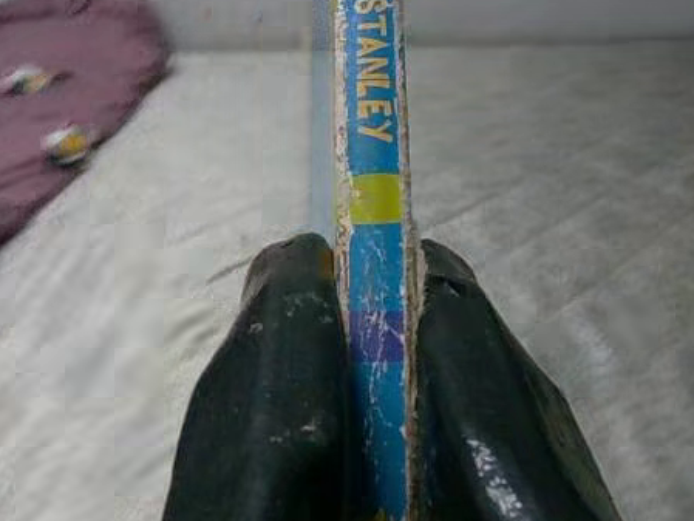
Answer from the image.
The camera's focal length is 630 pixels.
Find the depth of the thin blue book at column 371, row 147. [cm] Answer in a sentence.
It's 8.4 cm away.

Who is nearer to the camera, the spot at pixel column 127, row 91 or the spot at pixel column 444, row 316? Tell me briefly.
Closer: the spot at pixel column 444, row 316

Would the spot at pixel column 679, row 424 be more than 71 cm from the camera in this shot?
no

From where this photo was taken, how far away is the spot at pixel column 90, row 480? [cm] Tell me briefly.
Somewhere near 49.6 cm.

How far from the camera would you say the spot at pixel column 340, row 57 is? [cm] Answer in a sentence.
The depth is 9.2 cm.

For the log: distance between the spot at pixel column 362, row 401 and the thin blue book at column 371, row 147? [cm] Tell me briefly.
Looks like 3.4 cm.

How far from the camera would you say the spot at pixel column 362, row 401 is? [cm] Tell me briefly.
Approximately 7.0 cm.

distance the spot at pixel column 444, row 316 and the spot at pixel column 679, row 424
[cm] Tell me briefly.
54.2 cm

